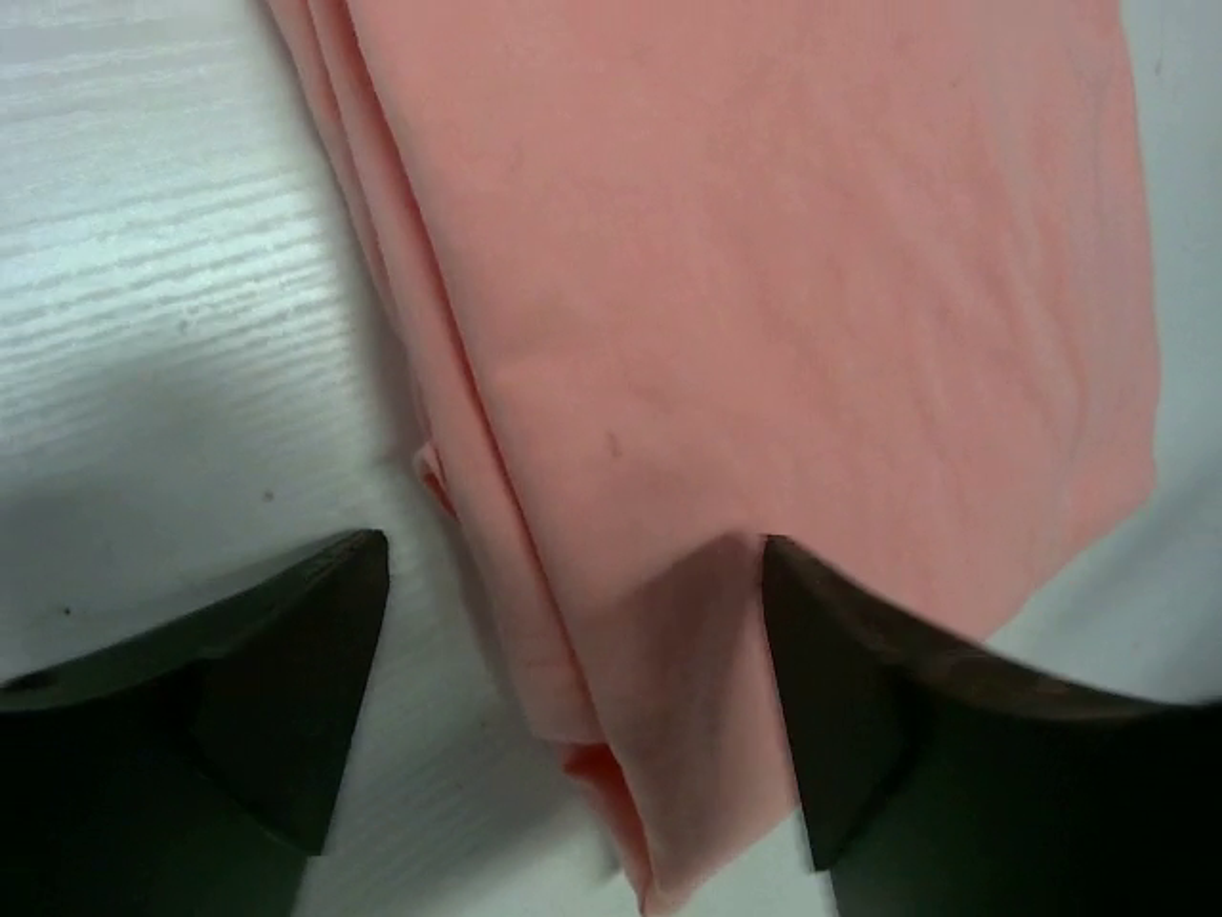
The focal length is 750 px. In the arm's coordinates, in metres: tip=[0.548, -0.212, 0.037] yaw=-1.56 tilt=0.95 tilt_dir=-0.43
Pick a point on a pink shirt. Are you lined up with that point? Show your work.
Pink shirt: pixel (804, 287)
Where the gripper would land if lowered vertically: (569, 550)
Gap right in the image ≈ 0.053 m
Gap up in the image ≈ 0.055 m
Image right, in the arm's axes = (cos(yaw), sin(yaw)) = (cos(-1.56), sin(-1.56)) = (0.011, -1.000)
Image up, in the arm's axes = (-sin(yaw), cos(yaw)) = (1.000, 0.011)
Move = gap right * image right + gap up * image up = 0.053 * (0.011, -1.000) + 0.055 * (1.000, 0.011) = (0.056, -0.052) m
Goal = tip + move = (0.548, -0.212) + (0.056, -0.052) = (0.604, -0.264) m
Distance to move = sqrt(0.056^2 + (-0.052)^2) = 0.076 m
Lined up (within 0.02 m)? 0.076 >= 0.02, so no
